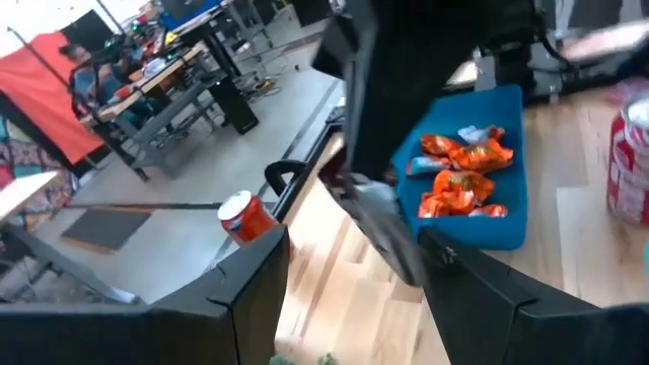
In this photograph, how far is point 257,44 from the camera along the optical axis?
5.52 meters

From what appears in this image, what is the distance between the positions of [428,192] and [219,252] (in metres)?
1.84

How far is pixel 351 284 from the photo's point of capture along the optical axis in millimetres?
430

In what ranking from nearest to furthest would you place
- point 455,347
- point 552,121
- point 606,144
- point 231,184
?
point 455,347 < point 606,144 < point 552,121 < point 231,184

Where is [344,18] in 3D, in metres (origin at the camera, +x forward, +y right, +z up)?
(0.149, 0.008, 0.076)

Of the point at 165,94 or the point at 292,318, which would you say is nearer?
the point at 292,318

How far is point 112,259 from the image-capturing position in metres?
2.65

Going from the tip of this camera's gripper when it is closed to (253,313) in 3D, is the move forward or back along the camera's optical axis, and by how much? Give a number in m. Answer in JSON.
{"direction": "back", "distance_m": 0.040}

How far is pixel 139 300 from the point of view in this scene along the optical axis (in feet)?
6.74

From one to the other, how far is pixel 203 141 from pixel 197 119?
349mm

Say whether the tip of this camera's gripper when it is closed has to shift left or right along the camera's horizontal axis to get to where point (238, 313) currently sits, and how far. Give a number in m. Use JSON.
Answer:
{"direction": "left", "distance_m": 0.026}

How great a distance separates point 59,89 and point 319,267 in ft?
16.03

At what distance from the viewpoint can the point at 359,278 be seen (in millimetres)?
432

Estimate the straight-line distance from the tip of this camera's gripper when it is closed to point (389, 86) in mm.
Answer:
60

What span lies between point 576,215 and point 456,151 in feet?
0.57

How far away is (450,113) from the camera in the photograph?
21.01 inches

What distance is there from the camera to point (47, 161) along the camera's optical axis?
13.082 feet

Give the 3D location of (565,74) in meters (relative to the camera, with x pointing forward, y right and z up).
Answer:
(0.510, 0.375, 0.174)

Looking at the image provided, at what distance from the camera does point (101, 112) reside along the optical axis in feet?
9.99

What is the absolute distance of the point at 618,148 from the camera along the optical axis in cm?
29.3

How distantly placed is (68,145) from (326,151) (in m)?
4.71

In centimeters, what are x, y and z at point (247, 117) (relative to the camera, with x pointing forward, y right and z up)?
(342.4, -81.8, 71.2)

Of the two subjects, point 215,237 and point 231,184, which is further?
point 231,184

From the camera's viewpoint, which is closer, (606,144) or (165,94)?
(606,144)

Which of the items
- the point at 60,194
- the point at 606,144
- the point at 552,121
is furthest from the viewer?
the point at 60,194

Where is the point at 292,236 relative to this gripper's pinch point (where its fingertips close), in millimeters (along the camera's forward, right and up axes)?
(441, -67, -67)

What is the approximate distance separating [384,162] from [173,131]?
4.16 meters
